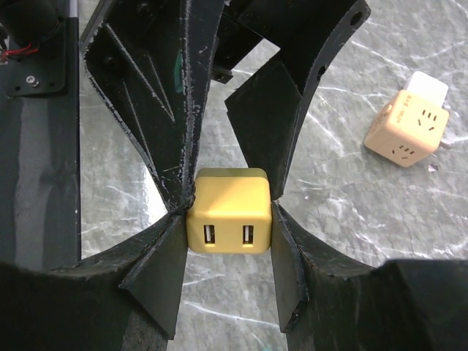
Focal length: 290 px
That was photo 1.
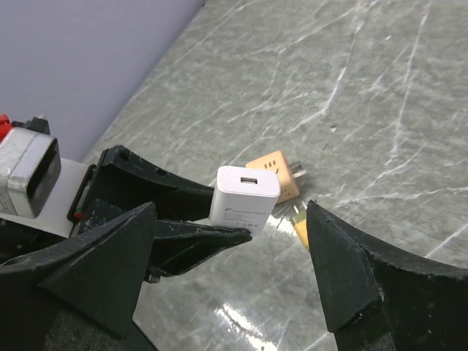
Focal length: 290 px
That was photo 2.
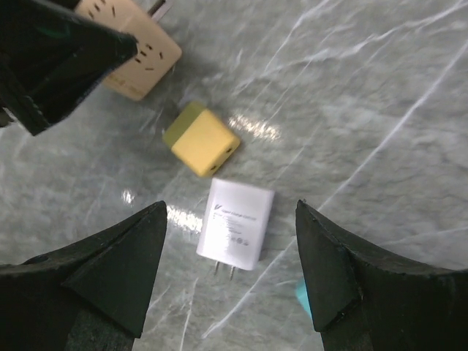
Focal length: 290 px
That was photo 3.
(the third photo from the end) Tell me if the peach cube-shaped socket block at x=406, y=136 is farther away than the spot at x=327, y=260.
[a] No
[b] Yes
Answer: [b]
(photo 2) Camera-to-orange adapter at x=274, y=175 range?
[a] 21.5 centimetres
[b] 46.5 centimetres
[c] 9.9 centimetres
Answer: [a]
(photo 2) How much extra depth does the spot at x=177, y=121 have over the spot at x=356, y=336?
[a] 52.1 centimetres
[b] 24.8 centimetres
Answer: [a]
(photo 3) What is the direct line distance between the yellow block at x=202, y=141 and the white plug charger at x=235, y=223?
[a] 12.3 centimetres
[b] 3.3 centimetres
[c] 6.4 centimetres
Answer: [c]
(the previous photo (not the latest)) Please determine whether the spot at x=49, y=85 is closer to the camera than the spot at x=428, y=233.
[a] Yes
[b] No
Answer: [b]
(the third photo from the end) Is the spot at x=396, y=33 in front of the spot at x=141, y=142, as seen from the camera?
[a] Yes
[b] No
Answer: [b]
